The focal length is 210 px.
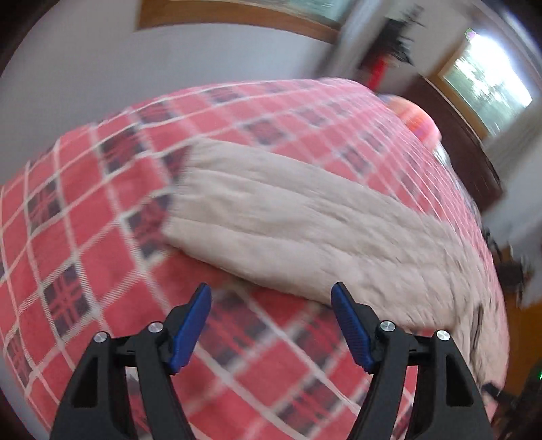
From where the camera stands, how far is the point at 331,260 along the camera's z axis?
0.16 m

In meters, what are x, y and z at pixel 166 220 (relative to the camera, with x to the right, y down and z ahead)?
(-0.077, -0.007, 0.140)

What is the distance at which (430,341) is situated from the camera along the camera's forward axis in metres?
0.06

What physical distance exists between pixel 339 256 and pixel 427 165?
0.45 meters

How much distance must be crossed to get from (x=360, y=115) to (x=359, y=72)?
189.0 centimetres

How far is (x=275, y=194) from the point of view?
171 millimetres

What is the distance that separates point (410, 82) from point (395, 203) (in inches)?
102.47

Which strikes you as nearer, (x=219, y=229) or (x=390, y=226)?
(x=219, y=229)

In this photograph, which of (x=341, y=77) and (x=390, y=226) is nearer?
(x=390, y=226)

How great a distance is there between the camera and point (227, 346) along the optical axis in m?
0.12

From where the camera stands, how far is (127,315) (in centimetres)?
10.3

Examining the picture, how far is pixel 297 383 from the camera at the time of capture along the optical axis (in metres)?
0.12

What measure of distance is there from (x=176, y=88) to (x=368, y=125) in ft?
2.85

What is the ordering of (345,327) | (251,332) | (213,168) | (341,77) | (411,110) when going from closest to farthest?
(345,327), (251,332), (213,168), (411,110), (341,77)

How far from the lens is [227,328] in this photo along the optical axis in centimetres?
12.4

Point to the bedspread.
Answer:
(84, 202)

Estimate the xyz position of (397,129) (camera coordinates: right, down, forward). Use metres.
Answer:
(0.328, -0.259, 0.419)

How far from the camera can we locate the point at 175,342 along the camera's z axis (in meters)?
0.06
